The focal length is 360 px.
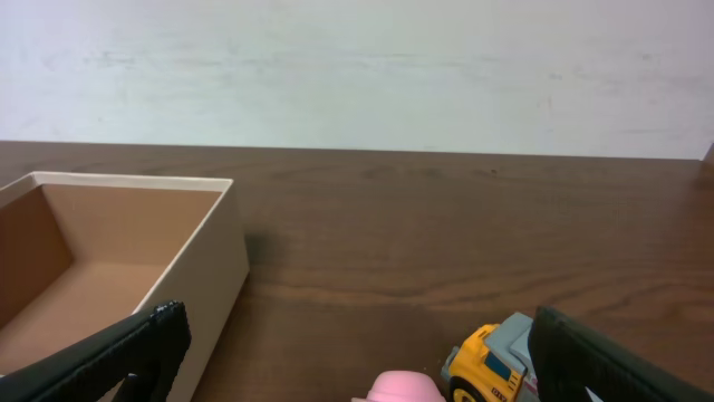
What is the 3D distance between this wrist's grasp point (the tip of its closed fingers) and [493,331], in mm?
161

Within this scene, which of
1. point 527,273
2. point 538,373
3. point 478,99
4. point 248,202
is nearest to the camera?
point 538,373

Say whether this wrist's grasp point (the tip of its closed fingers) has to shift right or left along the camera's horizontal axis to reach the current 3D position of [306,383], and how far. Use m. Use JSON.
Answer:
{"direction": "left", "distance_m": 0.034}

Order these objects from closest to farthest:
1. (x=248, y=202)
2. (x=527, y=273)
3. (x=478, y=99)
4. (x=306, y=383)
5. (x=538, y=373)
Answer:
(x=538, y=373), (x=306, y=383), (x=527, y=273), (x=248, y=202), (x=478, y=99)

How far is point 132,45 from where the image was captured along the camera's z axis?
53.3cm

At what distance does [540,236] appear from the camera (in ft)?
1.353

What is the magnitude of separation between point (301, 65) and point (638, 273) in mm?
484

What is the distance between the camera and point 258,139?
0.599 m

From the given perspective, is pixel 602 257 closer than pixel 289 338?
No

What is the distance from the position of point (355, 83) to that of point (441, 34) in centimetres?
13.7

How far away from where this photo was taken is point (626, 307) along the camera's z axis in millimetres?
322

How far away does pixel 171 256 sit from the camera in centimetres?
35.3

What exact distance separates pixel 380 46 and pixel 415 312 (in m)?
0.369

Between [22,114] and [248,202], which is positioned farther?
[22,114]

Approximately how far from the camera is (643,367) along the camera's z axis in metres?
0.063

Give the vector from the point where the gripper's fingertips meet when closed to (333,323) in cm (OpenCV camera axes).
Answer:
(-1.7, 7.0, 21.1)

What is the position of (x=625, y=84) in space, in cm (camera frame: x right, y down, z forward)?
(39.3, -16.6, 51.8)

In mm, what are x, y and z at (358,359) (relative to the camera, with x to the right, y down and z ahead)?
(4, 122, 277)

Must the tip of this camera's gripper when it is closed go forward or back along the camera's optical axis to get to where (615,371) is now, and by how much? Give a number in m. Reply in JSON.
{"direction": "back", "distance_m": 0.030}

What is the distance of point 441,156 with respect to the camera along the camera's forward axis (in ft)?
1.937

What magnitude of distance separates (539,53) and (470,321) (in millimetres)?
398

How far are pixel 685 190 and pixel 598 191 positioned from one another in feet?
0.414

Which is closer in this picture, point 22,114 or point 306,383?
point 306,383

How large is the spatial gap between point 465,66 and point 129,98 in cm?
52.5

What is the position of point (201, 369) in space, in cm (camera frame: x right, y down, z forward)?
(-10.5, 11.7, 24.8)

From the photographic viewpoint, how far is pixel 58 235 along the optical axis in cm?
33.4

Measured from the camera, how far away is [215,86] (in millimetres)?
557
